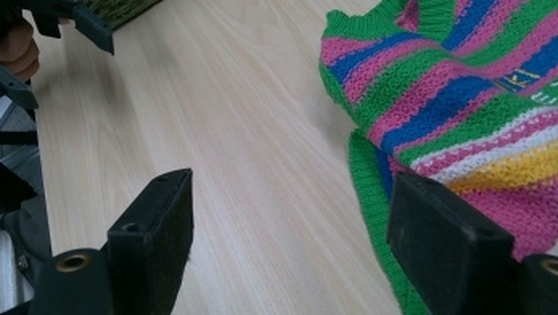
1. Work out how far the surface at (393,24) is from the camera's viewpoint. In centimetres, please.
About 23 cm
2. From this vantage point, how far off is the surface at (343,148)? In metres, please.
About 0.24 m
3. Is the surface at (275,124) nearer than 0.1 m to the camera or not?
No
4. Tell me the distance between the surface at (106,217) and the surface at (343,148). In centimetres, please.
About 19 cm
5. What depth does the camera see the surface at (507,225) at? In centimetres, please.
About 16 cm
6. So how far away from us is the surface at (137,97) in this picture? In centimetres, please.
About 32 cm
